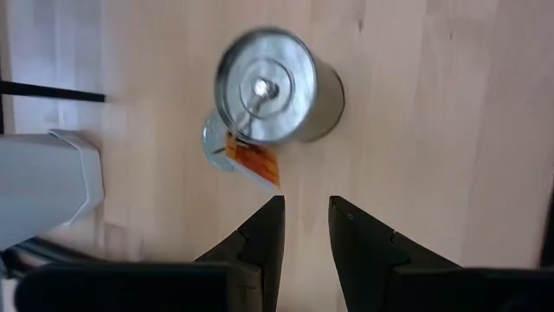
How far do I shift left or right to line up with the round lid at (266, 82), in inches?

left 0.8

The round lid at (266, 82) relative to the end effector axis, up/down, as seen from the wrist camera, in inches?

up 1.6

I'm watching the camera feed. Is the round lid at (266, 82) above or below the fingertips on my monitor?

above

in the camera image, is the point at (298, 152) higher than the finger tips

yes

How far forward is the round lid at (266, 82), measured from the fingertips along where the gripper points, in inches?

3.6

